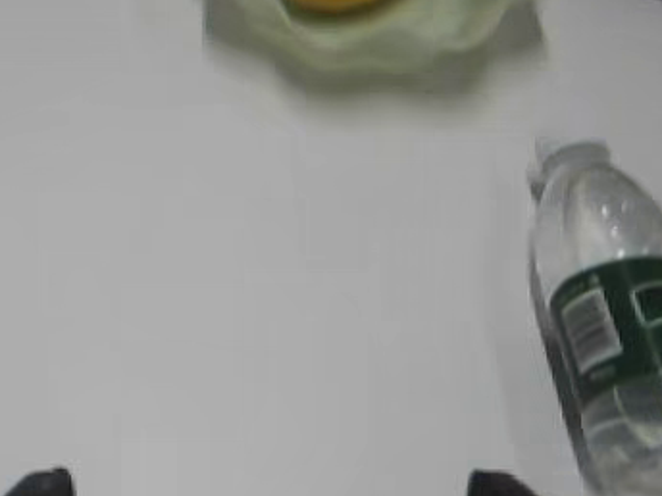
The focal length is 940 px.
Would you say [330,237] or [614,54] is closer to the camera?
[330,237]

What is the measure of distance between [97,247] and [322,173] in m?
0.118

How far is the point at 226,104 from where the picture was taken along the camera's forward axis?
498 millimetres

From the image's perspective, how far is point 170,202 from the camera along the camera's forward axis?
0.449 meters

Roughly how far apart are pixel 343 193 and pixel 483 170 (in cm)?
7.5

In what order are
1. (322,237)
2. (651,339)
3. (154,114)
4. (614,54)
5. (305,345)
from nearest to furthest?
1. (651,339)
2. (305,345)
3. (322,237)
4. (154,114)
5. (614,54)

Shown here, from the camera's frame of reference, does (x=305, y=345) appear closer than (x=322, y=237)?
Yes

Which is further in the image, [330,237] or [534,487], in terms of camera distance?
[330,237]

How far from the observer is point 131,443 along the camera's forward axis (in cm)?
36.4

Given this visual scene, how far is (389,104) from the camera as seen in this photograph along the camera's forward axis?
1.684ft

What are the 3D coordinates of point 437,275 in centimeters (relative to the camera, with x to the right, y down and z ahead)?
(4.9, 1.3, 43.9)

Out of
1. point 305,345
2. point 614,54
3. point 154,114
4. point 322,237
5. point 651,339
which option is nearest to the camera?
point 651,339

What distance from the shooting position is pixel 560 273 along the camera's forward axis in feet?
1.331

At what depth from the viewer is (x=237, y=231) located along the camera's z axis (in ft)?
1.451

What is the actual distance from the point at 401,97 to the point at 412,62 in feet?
0.065

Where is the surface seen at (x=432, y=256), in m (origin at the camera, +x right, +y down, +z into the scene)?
(0.047, 0.004, 0.446)

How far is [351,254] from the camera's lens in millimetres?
441

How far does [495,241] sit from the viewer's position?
45.7 cm

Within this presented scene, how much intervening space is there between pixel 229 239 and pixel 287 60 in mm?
135

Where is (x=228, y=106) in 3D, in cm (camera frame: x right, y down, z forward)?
(-5.4, -7.4, 49.8)

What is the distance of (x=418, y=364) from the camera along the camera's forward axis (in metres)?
0.405

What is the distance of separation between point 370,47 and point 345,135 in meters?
0.047

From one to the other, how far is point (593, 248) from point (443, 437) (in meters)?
0.099
